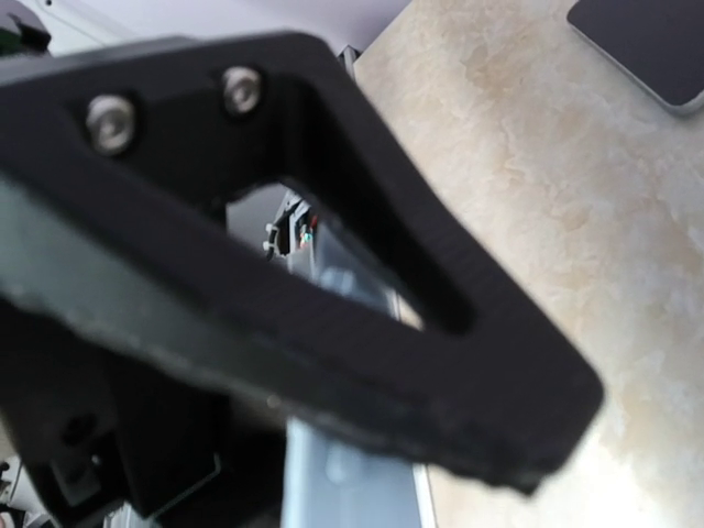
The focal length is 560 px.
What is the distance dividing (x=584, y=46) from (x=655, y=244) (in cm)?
16.5

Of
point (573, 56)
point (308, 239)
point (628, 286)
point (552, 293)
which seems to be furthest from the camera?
point (308, 239)

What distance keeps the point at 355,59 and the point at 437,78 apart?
201 millimetres

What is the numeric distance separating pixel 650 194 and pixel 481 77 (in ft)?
0.66

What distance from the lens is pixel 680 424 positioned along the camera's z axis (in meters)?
0.22

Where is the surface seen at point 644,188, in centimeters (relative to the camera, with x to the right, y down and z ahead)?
(15.8, -4.0, 27.6)

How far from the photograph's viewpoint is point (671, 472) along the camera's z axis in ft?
0.69

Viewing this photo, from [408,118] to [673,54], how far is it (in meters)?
0.25

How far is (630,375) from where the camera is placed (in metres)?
0.24

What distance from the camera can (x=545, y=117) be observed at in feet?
1.17

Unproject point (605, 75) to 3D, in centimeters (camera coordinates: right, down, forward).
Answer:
(16.4, -12.0, 32.6)

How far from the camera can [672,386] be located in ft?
0.74

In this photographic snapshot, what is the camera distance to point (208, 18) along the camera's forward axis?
62.6cm

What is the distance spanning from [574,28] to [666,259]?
18.8 cm

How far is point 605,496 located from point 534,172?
201 millimetres

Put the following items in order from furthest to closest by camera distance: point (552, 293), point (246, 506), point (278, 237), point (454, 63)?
point (278, 237), point (454, 63), point (552, 293), point (246, 506)

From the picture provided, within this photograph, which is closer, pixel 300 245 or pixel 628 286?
pixel 628 286

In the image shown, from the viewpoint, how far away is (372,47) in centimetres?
61.8

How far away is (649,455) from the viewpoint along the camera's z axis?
22.2cm

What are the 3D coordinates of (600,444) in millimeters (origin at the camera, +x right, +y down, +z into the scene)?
(119, 85, 244)

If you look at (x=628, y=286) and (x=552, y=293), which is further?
(x=552, y=293)

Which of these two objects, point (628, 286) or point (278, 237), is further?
point (278, 237)

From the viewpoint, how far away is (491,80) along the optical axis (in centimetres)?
41.8
